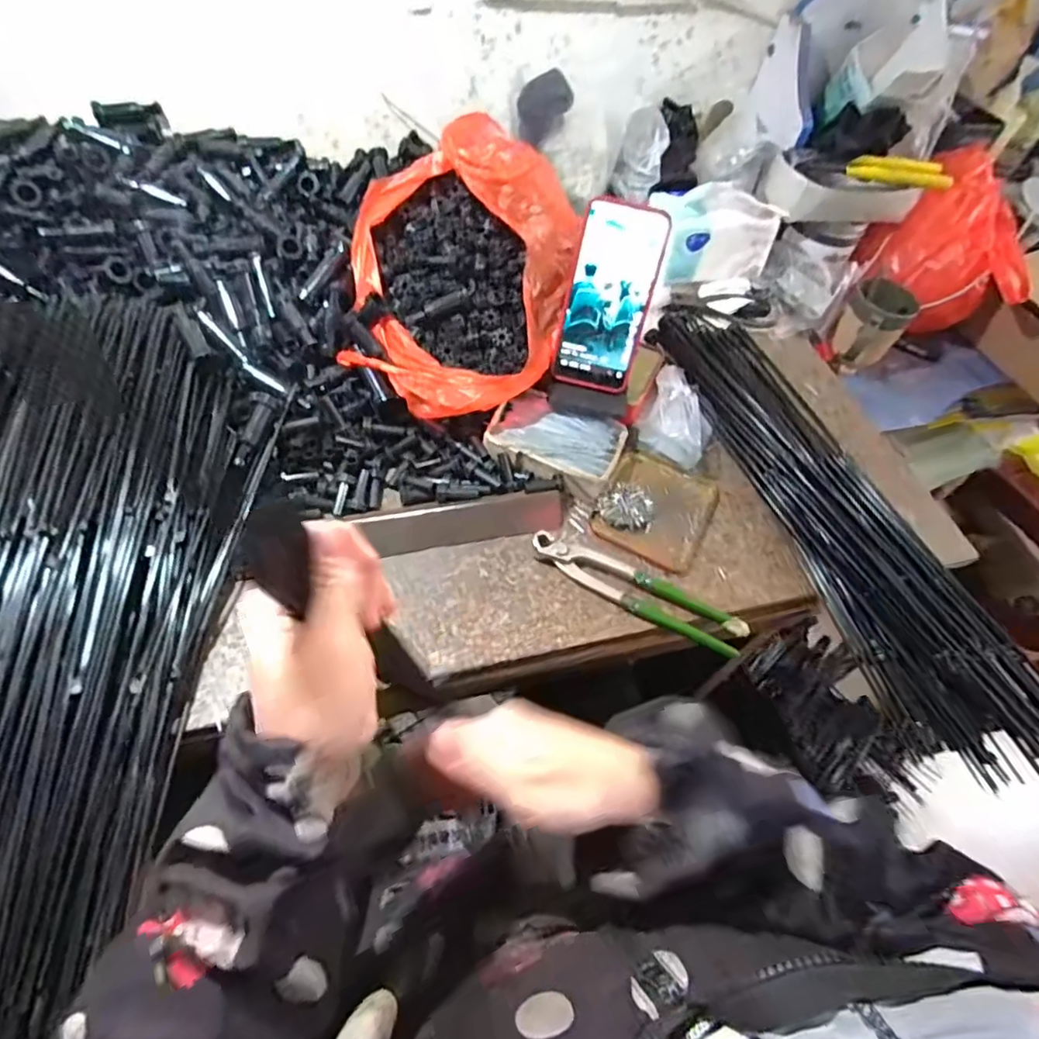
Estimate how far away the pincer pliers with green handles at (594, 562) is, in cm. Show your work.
Edge pixels: (536, 533), (746, 637)
Actual size across the view ≈ 20.7 cm
Apparent size = √((746 − 536)² + (637 − 533)²) = 234 px
Focal length ≈ 590 px
Distance from the camera = focal length × actual size / apparent size = 590 × 20.7 / 234 = 52.2 cm
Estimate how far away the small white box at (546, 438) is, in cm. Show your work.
Edge pixels: (492, 417), (611, 476)
Actual size across the view ≈ 13.3 cm
Apparent size = √((611 − 492)² + (476 − 417)²) = 133 px
Distance from the camera = focal length × actual size / apparent size = 590 × 13.3 / 133 = 59.0 cm
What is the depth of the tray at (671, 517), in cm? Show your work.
Edge pixels: (609, 484), (706, 533)
Actual size across the view ≈ 10.7 cm
Apparent size = √((706 − 609)² + (533 − 484)²) = 109 px
Distance from the camera = focal length × actual size / apparent size = 590 × 10.7 / 109 = 57.9 cm
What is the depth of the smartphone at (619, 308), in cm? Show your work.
Edge pixels: (633, 203), (590, 390)
Actual size across the view ≈ 18.0 cm
Apparent size = √((633 − 590)² + (390 − 203)²) = 192 px
Distance from the camera = focal length × actual size / apparent size = 590 × 18.0 / 192 = 55.3 cm
